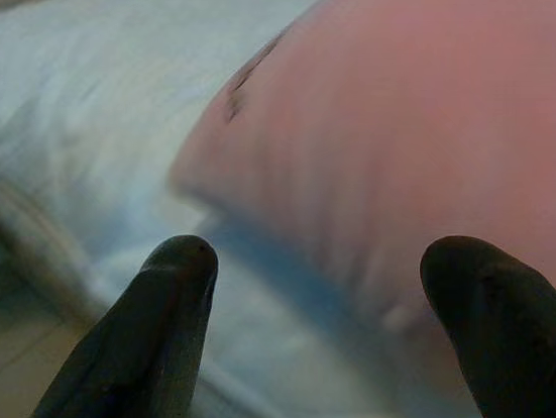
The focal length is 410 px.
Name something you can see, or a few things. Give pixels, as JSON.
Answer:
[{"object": "pillow", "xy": [425, 110]}]

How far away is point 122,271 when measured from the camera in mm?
293

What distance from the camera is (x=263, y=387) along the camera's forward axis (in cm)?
22.5

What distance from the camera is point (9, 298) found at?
2.912 ft

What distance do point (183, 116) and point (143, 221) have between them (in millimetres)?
102

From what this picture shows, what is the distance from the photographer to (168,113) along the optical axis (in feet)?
1.171

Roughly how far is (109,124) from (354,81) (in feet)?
0.909

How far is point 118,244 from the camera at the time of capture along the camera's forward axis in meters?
0.302

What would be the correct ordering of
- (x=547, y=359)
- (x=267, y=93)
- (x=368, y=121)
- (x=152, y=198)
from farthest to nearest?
1. (x=152, y=198)
2. (x=267, y=93)
3. (x=368, y=121)
4. (x=547, y=359)

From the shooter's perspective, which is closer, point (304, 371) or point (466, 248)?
point (466, 248)

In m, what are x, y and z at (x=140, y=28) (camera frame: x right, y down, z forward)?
(-0.157, -0.205, 0.482)

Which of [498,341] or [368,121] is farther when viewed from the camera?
[368,121]

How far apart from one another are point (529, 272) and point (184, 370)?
0.221 feet

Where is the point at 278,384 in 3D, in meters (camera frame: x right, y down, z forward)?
(0.000, 0.094, 0.221)

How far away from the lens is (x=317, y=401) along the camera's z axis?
0.688 feet

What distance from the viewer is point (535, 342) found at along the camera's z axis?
64 millimetres

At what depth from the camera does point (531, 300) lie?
0.070m

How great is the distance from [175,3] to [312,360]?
48.9 centimetres
